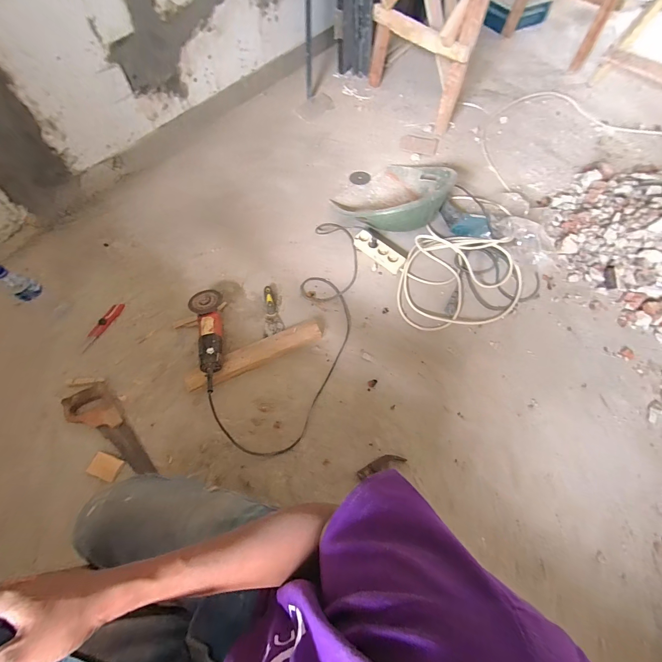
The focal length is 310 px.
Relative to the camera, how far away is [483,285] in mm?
1091

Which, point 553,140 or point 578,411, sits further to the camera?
point 553,140

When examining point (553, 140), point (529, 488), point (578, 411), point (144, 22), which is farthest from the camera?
point (553, 140)

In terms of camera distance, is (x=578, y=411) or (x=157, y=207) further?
(x=157, y=207)

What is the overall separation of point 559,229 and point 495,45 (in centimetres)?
149.1

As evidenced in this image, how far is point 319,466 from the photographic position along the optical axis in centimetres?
80.3

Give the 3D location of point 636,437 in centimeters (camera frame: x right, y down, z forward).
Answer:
(87.8, 30.6, 88.1)

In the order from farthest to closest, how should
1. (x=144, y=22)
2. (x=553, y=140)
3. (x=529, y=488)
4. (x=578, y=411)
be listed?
(x=553, y=140) → (x=144, y=22) → (x=578, y=411) → (x=529, y=488)

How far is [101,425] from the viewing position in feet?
2.651

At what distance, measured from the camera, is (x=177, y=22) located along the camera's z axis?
1.092 meters

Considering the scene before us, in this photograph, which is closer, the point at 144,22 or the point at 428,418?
the point at 428,418

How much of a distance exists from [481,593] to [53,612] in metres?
0.364

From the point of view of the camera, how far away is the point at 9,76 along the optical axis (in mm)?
837

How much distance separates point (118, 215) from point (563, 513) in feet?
5.526

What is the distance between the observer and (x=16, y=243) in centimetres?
105.5

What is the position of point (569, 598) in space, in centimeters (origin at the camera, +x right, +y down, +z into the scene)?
(54.2, 61.0, 69.7)

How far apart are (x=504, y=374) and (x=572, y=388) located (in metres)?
0.206

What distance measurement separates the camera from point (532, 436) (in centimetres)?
86.6

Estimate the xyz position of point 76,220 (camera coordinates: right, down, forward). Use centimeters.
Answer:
(-93.2, -40.4, 112.1)

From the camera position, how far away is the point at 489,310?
41.10 inches

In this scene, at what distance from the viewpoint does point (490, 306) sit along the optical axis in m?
1.053

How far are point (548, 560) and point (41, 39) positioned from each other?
6.232 feet

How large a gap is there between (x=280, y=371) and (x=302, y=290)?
0.299m
